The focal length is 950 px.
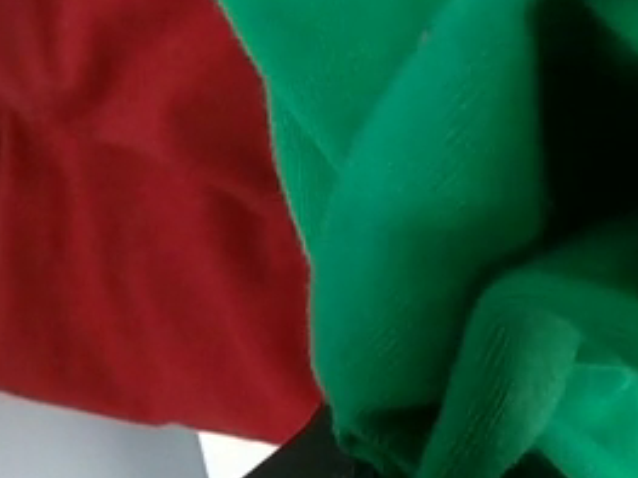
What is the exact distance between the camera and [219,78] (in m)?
0.248

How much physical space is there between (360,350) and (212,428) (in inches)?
9.33

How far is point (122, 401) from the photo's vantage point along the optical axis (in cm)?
33.0

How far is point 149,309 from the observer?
0.307m

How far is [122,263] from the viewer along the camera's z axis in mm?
305

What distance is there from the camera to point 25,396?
0.335m

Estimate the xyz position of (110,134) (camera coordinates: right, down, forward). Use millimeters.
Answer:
(-57, -29, 277)

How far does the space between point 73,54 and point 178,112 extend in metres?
0.032

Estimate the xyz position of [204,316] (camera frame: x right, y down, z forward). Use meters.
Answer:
(-0.033, 0.023, 0.296)

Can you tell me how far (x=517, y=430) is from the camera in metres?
0.090

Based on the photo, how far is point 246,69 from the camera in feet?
0.806

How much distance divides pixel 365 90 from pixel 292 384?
19.8 cm

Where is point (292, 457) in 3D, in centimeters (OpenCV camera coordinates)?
(-0.2, 2.2, 9.5)

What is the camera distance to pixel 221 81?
0.248 m

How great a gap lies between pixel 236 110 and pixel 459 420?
0.175 meters

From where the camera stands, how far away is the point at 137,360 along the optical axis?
321 millimetres

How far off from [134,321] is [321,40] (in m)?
0.219

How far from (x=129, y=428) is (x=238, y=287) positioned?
0.140 m
